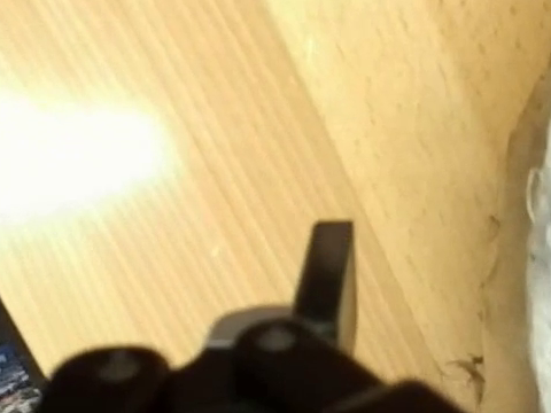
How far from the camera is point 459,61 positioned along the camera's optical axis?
23.5 cm

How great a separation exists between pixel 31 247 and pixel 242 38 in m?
0.095

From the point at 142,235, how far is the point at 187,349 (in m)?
0.039

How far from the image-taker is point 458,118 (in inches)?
9.40

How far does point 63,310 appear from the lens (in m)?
0.284

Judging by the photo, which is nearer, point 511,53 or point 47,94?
point 511,53

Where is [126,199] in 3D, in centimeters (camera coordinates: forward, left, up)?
(27.1, 4.4, 0.2)

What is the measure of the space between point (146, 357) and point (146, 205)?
0.158 metres

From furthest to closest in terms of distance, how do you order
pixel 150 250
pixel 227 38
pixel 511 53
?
pixel 150 250, pixel 227 38, pixel 511 53

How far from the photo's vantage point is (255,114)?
0.254 meters

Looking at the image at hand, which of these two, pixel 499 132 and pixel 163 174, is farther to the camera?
pixel 163 174

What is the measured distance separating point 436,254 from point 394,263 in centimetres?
1.3

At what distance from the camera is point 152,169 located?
26.6 centimetres

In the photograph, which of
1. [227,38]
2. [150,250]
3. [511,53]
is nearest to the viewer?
[511,53]

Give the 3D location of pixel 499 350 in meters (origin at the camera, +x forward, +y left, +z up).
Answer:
(0.193, -0.053, -0.034)

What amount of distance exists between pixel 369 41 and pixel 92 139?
0.089m

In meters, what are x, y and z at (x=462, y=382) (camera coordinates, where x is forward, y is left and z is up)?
(0.255, -0.058, -0.055)

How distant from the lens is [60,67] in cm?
26.8

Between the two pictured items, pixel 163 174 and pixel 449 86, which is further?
pixel 163 174

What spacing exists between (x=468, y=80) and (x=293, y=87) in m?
0.051

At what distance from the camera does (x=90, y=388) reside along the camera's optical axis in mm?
107

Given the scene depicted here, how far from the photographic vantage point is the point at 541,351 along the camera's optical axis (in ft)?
0.537

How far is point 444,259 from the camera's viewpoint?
0.249 metres
